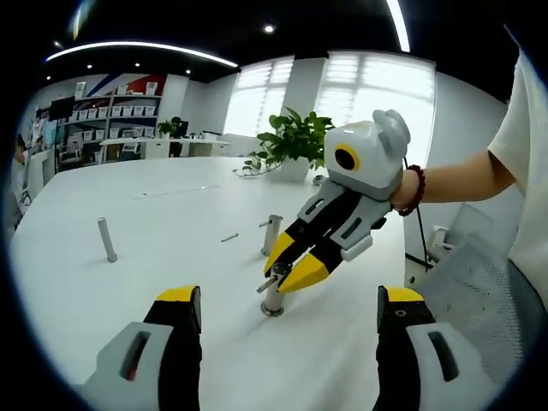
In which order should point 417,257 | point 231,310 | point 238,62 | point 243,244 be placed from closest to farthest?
point 231,310
point 243,244
point 417,257
point 238,62

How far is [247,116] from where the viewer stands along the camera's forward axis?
347.7 centimetres

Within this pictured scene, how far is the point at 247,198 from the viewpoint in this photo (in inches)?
20.19

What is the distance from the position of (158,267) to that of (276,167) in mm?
776

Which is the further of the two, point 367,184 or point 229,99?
point 229,99

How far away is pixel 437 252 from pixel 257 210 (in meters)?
1.572

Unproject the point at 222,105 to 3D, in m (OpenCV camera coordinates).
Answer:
(-1.662, -2.654, 3.904)

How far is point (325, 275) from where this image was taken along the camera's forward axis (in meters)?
0.149

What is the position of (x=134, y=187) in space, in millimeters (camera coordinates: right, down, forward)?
(-449, -61, 388)

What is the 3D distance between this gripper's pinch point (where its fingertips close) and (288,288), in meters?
0.036

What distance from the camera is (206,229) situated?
0.311 meters

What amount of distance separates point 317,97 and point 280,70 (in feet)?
4.029

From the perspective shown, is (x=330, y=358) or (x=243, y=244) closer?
(x=330, y=358)

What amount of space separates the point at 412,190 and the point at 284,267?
0.165 meters

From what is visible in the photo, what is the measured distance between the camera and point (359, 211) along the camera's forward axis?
0.162 meters

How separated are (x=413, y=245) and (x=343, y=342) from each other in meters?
2.365

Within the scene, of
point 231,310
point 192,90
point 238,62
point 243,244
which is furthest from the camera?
point 192,90

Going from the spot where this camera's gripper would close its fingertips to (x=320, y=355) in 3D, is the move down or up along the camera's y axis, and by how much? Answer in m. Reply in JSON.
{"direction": "down", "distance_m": 0.087}

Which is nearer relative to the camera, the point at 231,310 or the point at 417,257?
the point at 231,310

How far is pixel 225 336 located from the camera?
136 mm

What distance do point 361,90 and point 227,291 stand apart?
277.3 cm

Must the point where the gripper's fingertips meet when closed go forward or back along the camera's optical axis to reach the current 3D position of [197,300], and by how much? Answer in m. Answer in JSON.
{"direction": "back", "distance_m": 0.027}

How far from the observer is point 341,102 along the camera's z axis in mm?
2225

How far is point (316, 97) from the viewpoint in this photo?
2.421m

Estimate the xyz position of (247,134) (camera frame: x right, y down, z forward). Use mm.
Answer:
(-846, -1577, 3573)

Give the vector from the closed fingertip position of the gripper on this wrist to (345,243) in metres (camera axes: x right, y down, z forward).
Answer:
(0.047, -0.028, 0.033)

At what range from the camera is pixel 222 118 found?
155.12 inches
